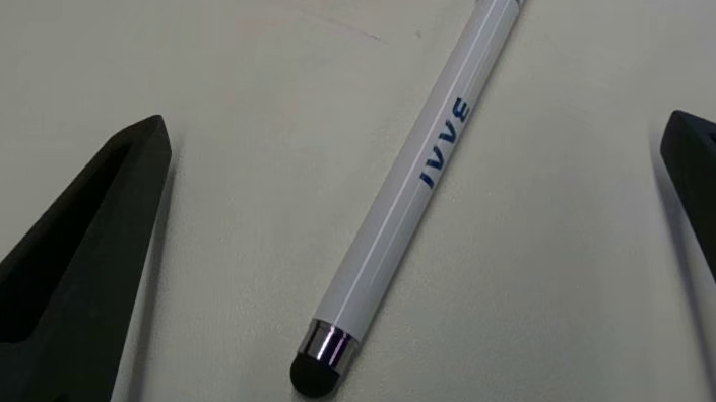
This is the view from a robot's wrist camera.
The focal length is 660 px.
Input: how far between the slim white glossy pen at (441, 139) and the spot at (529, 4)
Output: 4.9 cm.
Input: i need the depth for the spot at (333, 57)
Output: 14.4 cm.
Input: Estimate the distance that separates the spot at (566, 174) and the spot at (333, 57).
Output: 5.6 cm.
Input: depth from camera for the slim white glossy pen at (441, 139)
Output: 12.5 cm.
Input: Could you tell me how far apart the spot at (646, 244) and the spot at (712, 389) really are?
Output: 2.7 cm.
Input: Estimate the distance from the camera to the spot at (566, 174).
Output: 13.1 cm.
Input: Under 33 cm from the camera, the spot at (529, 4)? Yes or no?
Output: Yes.
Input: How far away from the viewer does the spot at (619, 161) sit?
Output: 13.2 cm.
